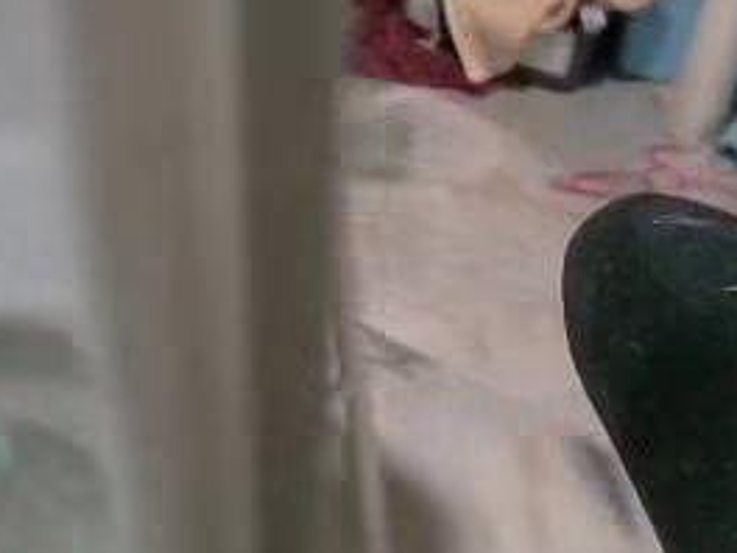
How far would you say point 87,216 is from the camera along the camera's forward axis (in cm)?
28.0

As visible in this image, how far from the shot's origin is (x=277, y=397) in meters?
0.429

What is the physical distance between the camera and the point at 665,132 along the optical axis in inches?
59.48

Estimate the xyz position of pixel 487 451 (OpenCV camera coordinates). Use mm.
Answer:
(106, 163, 1117)

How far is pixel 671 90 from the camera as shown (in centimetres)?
151.8

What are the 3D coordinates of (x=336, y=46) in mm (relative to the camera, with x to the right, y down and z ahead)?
(-10, -68, 338)

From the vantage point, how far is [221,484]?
1.390ft

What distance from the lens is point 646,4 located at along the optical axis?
149.3 cm

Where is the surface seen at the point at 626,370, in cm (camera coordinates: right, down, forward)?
(2.0, 0.7, 9.5)

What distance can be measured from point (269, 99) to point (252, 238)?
0.053 meters

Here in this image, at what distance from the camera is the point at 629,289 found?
0.313 feet

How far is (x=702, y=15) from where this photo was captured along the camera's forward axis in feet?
4.692

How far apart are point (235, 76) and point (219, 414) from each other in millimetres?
129

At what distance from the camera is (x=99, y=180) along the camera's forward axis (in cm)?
27.6

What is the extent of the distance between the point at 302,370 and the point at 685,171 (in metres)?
1.120
